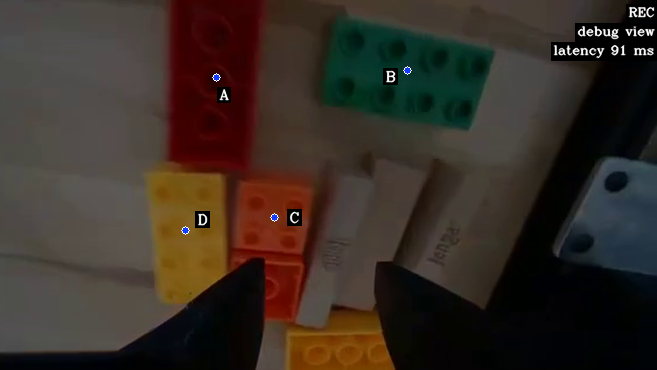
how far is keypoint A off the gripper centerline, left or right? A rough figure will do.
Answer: left by 4 centimeters
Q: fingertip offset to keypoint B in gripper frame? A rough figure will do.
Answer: right by 3 centimeters / up by 5 centimeters / forward by 6 centimeters
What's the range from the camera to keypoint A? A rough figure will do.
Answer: 14 centimeters
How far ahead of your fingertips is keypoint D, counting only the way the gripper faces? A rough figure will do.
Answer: 5 centimeters
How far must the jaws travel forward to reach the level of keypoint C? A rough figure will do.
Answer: 5 centimeters
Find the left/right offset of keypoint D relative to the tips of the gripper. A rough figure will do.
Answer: left by 5 centimeters
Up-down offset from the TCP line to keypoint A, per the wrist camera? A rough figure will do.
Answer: up by 5 centimeters
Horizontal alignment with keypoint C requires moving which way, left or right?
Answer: left
